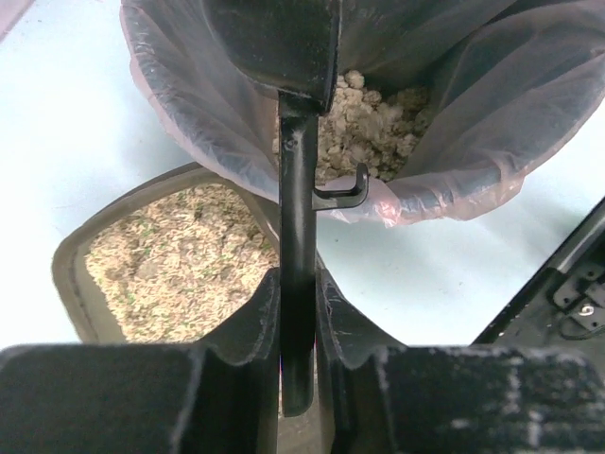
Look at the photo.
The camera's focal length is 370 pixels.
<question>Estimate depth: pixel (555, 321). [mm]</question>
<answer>410 mm.</answer>
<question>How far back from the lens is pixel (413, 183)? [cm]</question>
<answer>17 cm.</answer>
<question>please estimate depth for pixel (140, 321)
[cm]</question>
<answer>43 cm.</answer>
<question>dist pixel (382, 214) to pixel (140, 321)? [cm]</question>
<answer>36 cm.</answer>
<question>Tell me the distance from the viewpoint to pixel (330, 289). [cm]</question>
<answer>12 cm.</answer>
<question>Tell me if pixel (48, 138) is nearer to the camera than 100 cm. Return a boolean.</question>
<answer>True</answer>
